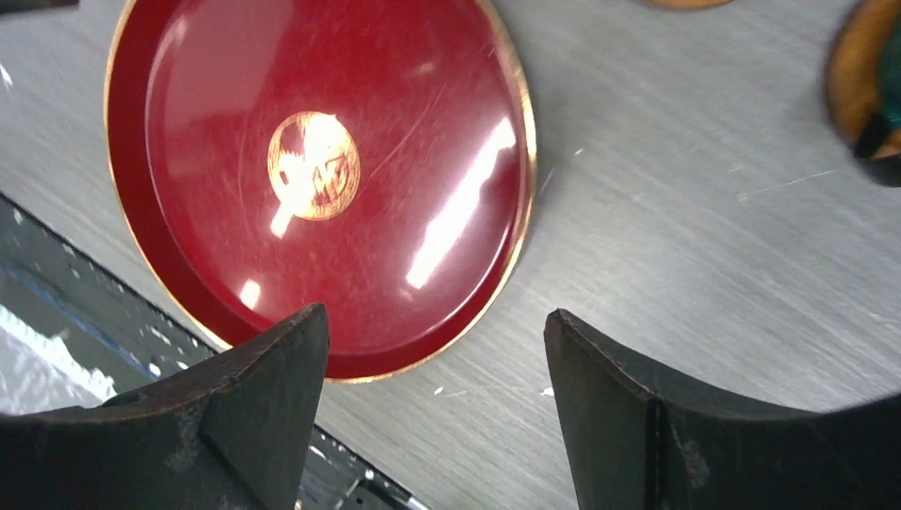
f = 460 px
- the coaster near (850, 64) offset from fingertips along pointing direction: 13.2 cm
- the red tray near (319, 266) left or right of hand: left
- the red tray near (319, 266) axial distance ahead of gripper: 13.0 cm
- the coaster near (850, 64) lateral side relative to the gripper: right
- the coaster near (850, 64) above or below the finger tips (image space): above
